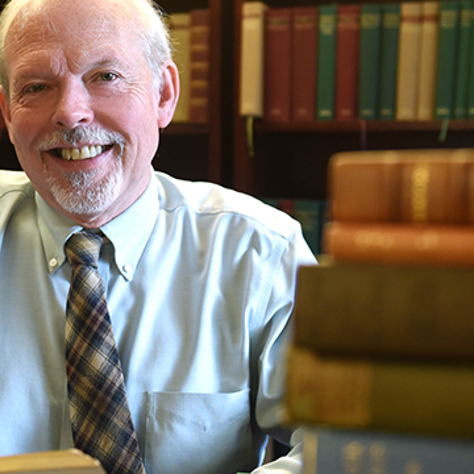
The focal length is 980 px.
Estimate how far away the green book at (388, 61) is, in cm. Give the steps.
Edge pixels: (391, 4), (385, 120)
Real span ~ 28.9 cm
Apparent span = sqrt((391 - 385)**2 + (120 - 4)**2) = 116 px
Distance from the camera = focal length * real span / apparent span = 980 * 28.9 / 116 = 244.2 cm
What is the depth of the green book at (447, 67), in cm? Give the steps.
Edge pixels: (450, 1), (444, 118)
Real span ~ 28.6 cm
Apparent span = sqrt((450 - 444)**2 + (118 - 1)**2) = 117 px
Distance from the camera = focal length * real span / apparent span = 980 * 28.6 / 117 = 239.6 cm
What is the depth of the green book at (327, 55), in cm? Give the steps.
Edge pixels: (327, 5), (325, 120)
Real span ~ 29.1 cm
Apparent span = sqrt((327 - 325)**2 + (120 - 5)**2) = 115 px
Distance from the camera = focal length * real span / apparent span = 980 * 29.1 / 115 = 248.0 cm
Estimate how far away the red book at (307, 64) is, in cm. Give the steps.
Edge pixels: (305, 6), (302, 121)
Real span ~ 29.1 cm
Apparent span = sqrt((305 - 302)**2 + (121 - 6)**2) = 115 px
Distance from the camera = focal length * real span / apparent span = 980 * 29.1 / 115 = 248.0 cm
